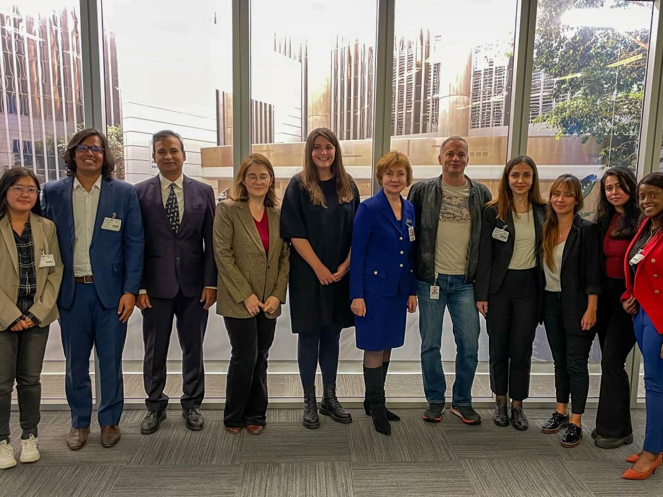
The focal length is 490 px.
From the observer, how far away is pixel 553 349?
2923mm

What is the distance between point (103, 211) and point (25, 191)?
1.20 feet

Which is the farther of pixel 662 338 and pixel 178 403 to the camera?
pixel 178 403

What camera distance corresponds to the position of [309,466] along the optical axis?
2.56 m

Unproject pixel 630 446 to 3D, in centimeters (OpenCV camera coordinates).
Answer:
(174, 115, 281)

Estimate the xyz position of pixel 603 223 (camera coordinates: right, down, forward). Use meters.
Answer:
(1.55, -0.14, 2.76)

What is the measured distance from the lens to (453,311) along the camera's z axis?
2.98 metres

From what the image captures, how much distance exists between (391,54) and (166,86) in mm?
1452

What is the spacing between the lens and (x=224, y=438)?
9.38ft

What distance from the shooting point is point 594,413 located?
3.25 metres

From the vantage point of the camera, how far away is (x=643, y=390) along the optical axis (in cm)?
349

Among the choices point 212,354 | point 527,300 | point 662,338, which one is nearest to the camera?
point 662,338

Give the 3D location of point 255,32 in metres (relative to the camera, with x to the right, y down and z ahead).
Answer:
(-0.48, -1.37, 3.09)

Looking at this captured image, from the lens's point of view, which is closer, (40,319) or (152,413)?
(40,319)

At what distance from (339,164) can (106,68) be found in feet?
5.34

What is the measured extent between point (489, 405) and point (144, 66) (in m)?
3.19

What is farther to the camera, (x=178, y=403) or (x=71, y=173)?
(x=178, y=403)

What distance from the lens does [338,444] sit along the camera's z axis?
279cm

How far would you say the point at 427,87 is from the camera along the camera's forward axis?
3.17 meters

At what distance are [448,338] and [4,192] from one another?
2886 mm

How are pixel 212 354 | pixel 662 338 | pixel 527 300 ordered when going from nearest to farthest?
pixel 662 338 < pixel 527 300 < pixel 212 354

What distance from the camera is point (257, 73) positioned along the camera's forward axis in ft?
10.3

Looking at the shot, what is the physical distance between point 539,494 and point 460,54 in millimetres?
2582
